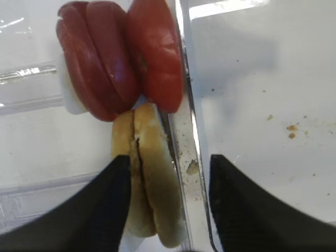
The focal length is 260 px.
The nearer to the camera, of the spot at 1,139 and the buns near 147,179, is the buns near 147,179.
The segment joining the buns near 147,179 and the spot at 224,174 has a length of 2 in.
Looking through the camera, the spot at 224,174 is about 4 in away.
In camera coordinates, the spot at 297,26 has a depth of 8 in.
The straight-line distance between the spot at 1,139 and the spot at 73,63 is 5 in.
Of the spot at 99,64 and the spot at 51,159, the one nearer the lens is the spot at 99,64.
